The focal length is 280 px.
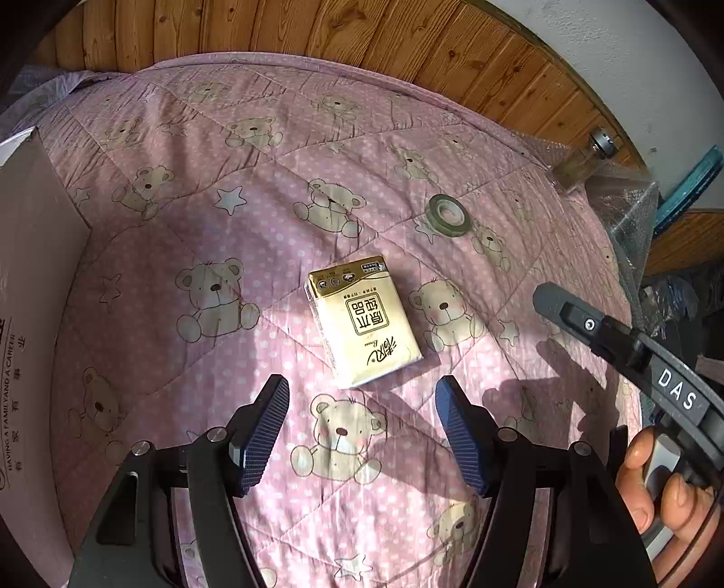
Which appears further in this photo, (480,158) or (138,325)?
(480,158)

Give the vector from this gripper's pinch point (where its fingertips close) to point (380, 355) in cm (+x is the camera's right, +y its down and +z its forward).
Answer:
(1.1, -0.5, 3.6)

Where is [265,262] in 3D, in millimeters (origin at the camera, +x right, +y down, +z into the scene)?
(-69, -32, 190)

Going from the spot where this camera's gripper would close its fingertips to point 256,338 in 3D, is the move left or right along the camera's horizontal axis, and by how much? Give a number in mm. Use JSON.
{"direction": "left", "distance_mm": 68}

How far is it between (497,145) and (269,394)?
1.726 ft

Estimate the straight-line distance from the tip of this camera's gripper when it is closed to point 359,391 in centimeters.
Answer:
5.5

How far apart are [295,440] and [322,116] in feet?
1.081

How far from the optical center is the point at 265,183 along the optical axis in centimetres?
21.2

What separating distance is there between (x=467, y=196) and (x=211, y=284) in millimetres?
286

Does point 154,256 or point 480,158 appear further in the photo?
point 480,158

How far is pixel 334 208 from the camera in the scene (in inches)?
8.88

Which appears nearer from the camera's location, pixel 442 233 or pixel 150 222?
pixel 150 222

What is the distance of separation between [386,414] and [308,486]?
7.3cm

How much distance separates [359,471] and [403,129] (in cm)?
38.2

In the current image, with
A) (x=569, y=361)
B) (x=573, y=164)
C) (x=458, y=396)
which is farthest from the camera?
(x=573, y=164)

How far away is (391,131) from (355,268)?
0.233 metres

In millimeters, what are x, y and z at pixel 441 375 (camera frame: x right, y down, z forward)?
(62, 53, 204)

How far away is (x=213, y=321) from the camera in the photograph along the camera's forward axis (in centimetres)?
16.4

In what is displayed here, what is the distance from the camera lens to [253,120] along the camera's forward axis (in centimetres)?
23.8

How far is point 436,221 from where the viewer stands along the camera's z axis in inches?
9.94

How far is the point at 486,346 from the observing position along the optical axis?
0.215m

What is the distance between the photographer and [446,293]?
22.1cm

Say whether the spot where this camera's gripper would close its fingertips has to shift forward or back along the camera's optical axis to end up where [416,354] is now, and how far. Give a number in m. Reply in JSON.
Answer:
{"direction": "forward", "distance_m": 0.045}

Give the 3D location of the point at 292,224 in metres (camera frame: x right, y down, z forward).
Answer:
(-0.054, -0.064, 0.205)

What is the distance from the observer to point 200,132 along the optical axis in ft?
0.692

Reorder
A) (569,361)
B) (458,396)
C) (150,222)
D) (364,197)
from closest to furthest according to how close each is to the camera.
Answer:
(458,396) < (150,222) < (364,197) < (569,361)

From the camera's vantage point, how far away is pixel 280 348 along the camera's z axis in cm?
17.3
